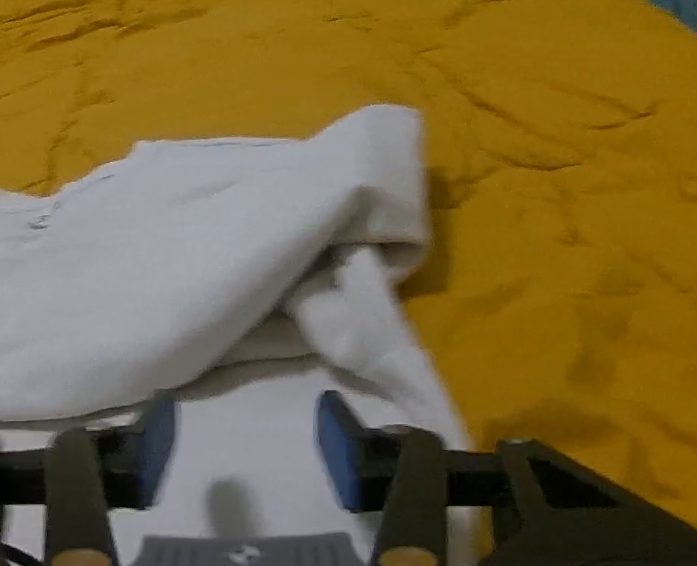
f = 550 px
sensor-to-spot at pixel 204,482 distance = 17.3 cm
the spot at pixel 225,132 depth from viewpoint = 40.0 cm
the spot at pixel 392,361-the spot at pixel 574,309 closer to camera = the spot at pixel 392,361
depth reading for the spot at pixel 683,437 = 16.3 cm
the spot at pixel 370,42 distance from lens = 47.6 cm
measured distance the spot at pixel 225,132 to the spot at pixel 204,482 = 29.3 cm
